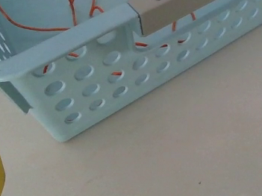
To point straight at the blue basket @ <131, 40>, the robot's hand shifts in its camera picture up.
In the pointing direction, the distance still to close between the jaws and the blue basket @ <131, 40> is 5.4 cm.
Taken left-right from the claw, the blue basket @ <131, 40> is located 0.8 cm to the left.
